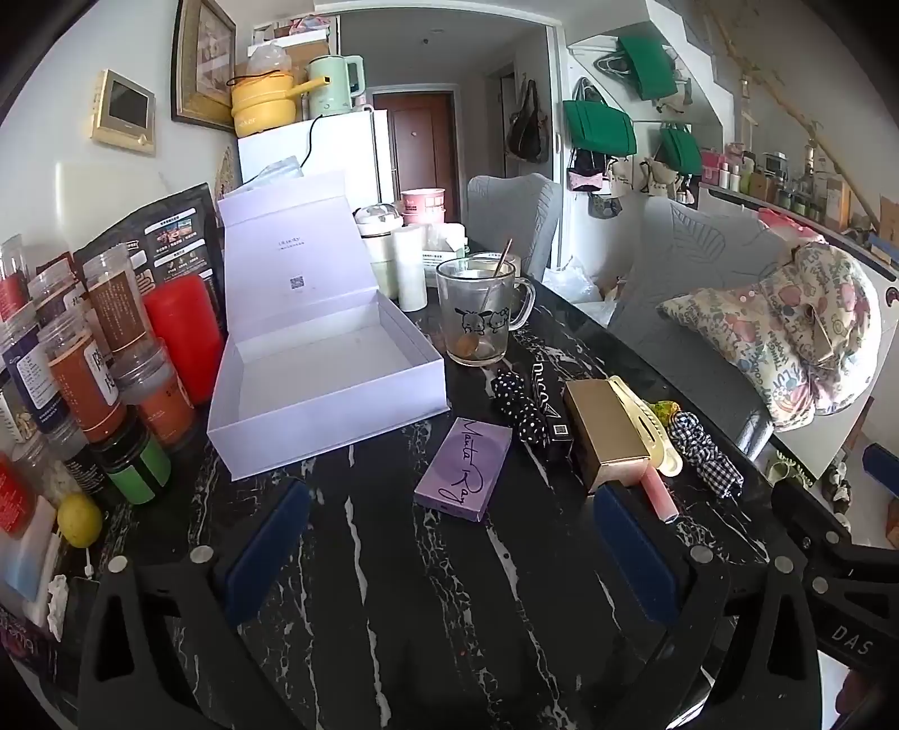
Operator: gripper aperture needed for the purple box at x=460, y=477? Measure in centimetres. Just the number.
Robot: 5.2
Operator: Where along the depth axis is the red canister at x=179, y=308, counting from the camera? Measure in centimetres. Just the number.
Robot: 30.2
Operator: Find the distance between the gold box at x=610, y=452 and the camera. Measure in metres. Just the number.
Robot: 0.228
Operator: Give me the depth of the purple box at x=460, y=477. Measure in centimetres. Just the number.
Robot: 24.9
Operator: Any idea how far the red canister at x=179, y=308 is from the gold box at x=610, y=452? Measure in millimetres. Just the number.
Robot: 453
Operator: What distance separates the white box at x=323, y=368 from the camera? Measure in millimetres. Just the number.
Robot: 408
